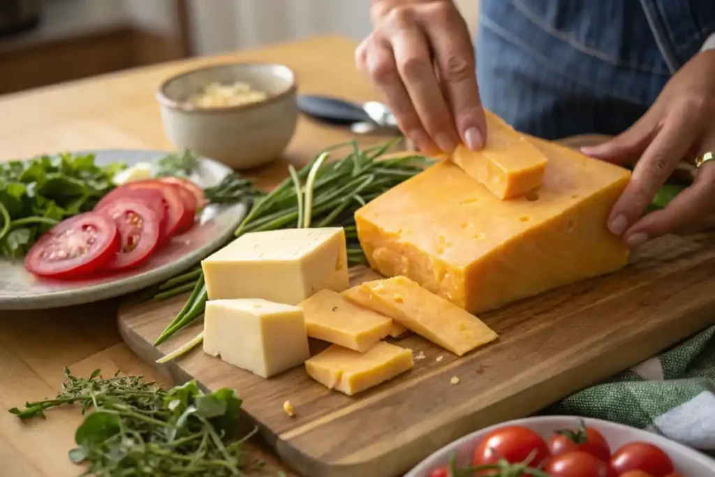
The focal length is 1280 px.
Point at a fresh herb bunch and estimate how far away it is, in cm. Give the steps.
Location: (306, 209)
Edge pixels: (156, 340), (422, 156)
Span in pixels = √((422 - 156)² + (340 - 156)²) = 323 px
Real span ≈ 24.8 cm
Depth = focal length × real span / span in pixels = 1280 × 24.8 / 323 = 98.3 cm
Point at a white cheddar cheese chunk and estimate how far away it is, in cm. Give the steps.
Location: (278, 265)
Edge pixels: (204, 276), (347, 256)
Span in pixels = √((347 - 204)² + (276 - 256)²) = 144 px
Real span ≈ 9.7 cm
Depth = focal length × real span / span in pixels = 1280 × 9.7 / 144 = 86.2 cm
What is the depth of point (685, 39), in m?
1.046
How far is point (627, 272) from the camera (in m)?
0.921
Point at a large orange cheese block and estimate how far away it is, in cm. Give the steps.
Location: (497, 230)
Edge pixels: (362, 245), (606, 217)
Span in pixels = √((606 - 362)² + (245 - 217)²) = 246 px
Real span ≈ 17.3 cm
Depth = focal length × real span / span in pixels = 1280 × 17.3 / 246 = 90.0 cm
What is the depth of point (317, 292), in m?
0.857
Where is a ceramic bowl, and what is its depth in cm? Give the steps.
Location: (232, 121)
Edge pixels: (162, 114), (297, 114)
Span in pixels = 297 - 162 = 135 px
Real span ≈ 11.6 cm
Depth = focal length × real span / span in pixels = 1280 × 11.6 / 135 = 110.0 cm
